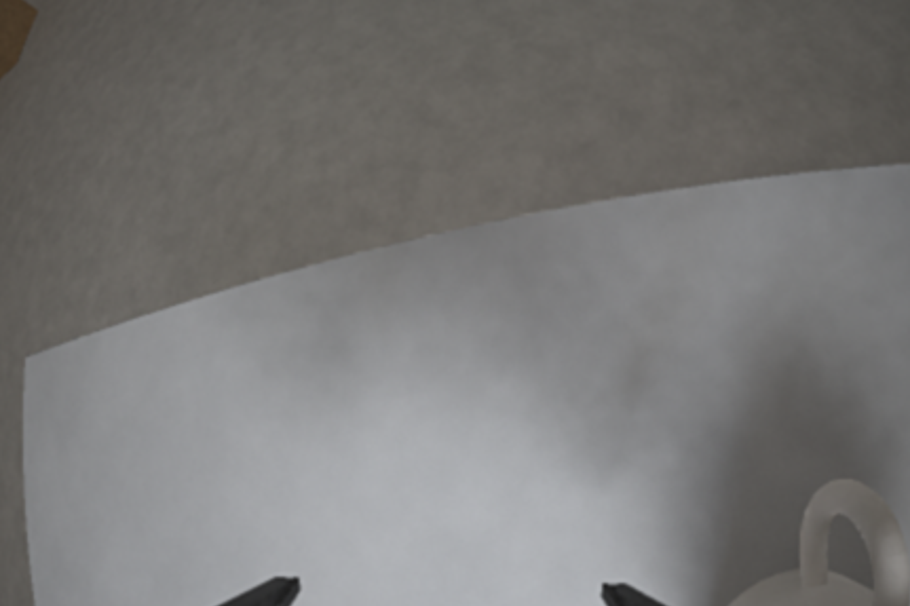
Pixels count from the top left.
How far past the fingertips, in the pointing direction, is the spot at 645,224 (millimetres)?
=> 71 millimetres
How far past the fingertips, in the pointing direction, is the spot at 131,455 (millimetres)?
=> 128 millimetres
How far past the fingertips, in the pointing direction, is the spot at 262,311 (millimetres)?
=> 117 millimetres
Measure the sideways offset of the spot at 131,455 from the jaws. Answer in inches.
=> 7.0 inches left
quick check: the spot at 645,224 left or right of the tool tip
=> Right
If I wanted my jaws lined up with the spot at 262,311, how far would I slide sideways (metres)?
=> 0.093 metres left
